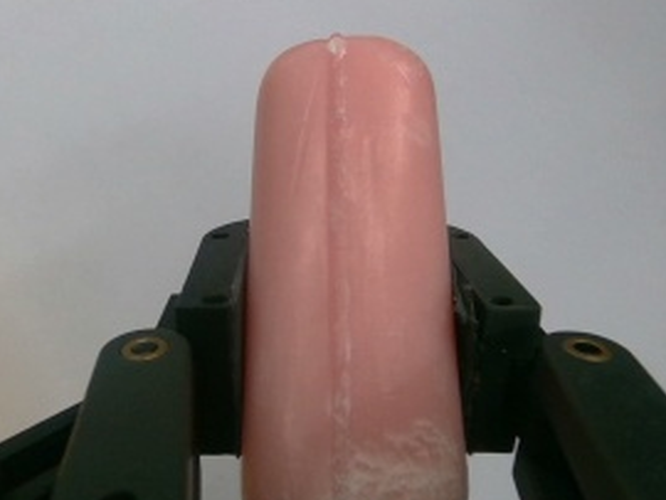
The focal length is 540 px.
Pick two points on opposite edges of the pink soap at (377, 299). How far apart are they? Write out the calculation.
True size ≈ 3.3 cm
Opposite edges: (247, 299), (450, 299)
Size in the image = 450 - 247 = 203 px
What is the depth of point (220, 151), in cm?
25.4
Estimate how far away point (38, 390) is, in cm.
19.6
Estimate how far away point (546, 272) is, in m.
0.256
